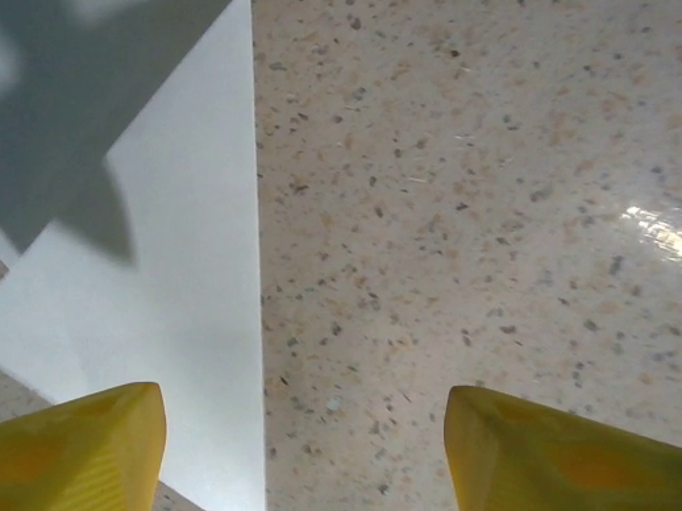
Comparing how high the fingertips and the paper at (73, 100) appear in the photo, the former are lower.
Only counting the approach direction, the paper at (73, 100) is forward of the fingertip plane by 6.8 cm.
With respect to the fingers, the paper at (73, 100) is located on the left.
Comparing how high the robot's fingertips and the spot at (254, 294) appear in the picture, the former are lower.
